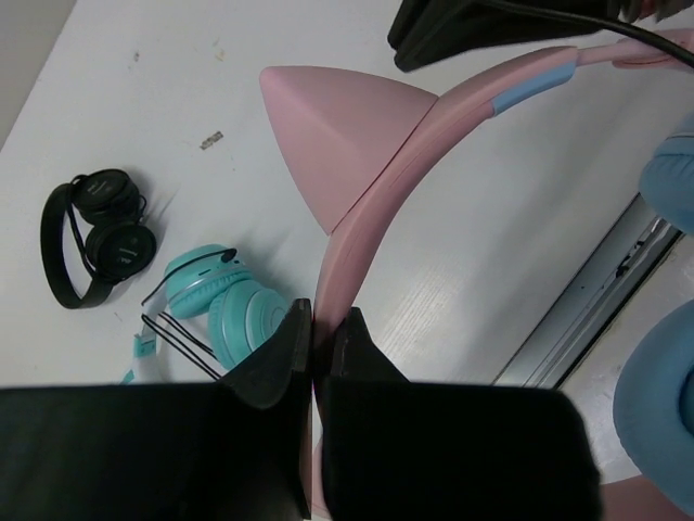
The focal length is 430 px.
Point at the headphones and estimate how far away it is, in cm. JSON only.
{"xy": [119, 249], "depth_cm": 45.6}
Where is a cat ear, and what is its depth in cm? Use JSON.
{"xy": [341, 124], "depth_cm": 11.3}
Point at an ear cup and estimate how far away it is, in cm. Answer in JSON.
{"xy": [654, 393], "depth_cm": 15.4}
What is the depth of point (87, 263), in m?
0.450
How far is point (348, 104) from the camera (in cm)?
11.4
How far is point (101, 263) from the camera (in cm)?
44.7
